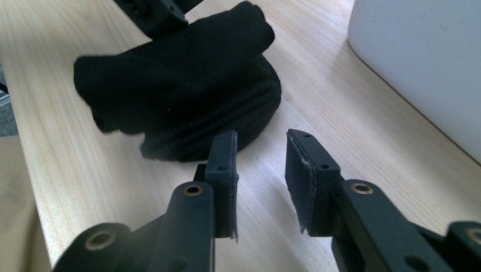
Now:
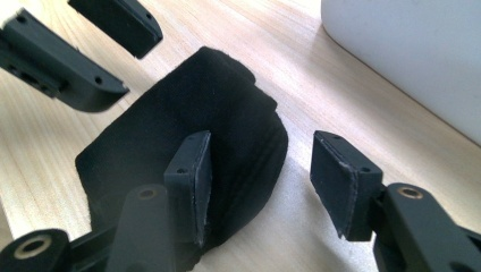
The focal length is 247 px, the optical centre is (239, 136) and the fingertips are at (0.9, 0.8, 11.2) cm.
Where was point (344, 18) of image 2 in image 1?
[370, 36]
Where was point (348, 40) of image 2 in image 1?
[372, 56]
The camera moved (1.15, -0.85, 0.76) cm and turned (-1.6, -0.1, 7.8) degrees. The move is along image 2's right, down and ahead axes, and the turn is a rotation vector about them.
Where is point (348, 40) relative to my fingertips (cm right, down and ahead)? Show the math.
Match in image 1: (372, 56)
Lens distortion: small
With the camera's turn undone = (372, 56) rotated by (1.6, 0.1, -7.8) degrees = (361, 31)
Parallax in x = 361 - 348 = 13 px
Pixels from centre = 361 - 239 = 122 px
Depth = (focal length * move right - pixels from centre * move ahead) / parallax = (247 * 1.15 - 122 * 0.76) / 13 = (284.05 - 92.72) / 13 = 191.33 / 13 = 14.7 cm
Right of the camera = (x - centre x) * depth / focal length = (348 - 239) * 14.7 / 247 = 6.5 cm
Down from the camera = (y - centre y) * depth / focal length = (40 - 136) * 14.7 / 247 = -5.7 cm
From the fingertips = (right, down, depth) - fingertips = (6.5, -5.7, 14.7) - (0.9, 0.8, 11.2) = (5.6, -6.5, 3.5) cm
Between the fingers? no
